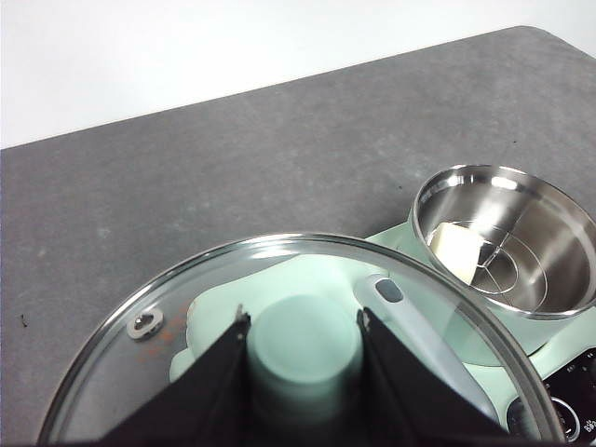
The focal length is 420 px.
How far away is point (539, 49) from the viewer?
844 mm

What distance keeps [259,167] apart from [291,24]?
0.242 metres

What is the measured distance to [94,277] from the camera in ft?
1.462

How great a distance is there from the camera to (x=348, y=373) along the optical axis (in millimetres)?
100

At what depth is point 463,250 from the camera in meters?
0.352

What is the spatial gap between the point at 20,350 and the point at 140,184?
8.98 inches

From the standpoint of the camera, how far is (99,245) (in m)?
0.473

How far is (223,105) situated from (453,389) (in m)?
0.639

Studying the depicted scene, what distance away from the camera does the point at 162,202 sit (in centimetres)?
52.1

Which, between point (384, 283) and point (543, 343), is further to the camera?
point (543, 343)

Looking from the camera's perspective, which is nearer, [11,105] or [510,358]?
[510,358]

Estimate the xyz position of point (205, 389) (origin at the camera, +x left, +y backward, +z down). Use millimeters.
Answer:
(19, -82, 32)

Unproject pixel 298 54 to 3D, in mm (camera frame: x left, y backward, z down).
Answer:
(10, -693, -277)

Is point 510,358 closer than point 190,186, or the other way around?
point 510,358

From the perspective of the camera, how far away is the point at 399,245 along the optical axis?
15.84 inches

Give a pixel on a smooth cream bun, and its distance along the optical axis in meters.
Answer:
[455,250], 0.351 meters

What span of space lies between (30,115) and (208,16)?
0.267 meters

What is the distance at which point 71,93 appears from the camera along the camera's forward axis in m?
0.560
